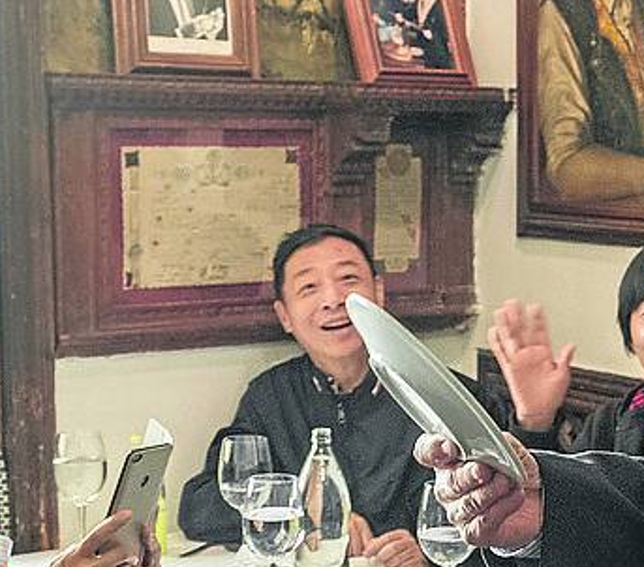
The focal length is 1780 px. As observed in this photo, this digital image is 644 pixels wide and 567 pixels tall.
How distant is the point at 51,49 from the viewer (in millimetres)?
4355

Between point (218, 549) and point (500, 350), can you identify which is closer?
point (500, 350)

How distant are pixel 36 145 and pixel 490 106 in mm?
1304

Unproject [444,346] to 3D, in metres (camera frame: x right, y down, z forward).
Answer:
(0.35, 0.18, 5.10)

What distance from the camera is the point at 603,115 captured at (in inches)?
182

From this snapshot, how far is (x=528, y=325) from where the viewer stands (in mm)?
2765

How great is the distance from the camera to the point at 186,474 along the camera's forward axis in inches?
182

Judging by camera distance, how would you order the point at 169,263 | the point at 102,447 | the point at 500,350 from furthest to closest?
the point at 169,263, the point at 102,447, the point at 500,350

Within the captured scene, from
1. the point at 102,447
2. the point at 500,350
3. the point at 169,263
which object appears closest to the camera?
the point at 500,350

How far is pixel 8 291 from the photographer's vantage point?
14.2ft

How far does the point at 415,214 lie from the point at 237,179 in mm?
591

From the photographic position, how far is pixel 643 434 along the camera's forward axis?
362 centimetres

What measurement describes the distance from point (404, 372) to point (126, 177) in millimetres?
2668

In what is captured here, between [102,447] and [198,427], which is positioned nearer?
[102,447]

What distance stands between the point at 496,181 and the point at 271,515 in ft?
6.96

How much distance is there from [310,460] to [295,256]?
1236mm

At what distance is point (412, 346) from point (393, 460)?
224 centimetres

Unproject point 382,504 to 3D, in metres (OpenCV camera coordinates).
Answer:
(0.14, 0.50, 4.06)

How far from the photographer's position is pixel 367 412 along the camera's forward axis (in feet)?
13.7

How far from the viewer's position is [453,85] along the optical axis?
4932 millimetres

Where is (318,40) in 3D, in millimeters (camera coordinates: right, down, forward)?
(-7, -640, 4771)

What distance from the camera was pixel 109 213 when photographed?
4.47 meters

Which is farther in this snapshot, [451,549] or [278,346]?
[278,346]
